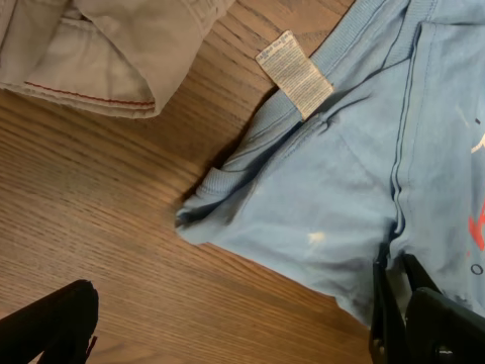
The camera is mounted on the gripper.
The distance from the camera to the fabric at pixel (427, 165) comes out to 24 centimetres.
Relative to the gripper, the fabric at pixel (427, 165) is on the right.
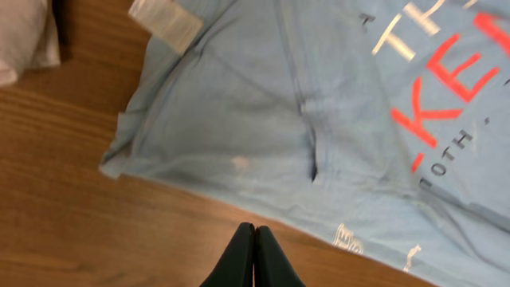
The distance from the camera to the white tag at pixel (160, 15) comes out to 18 centimetres.
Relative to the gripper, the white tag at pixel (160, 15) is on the left.
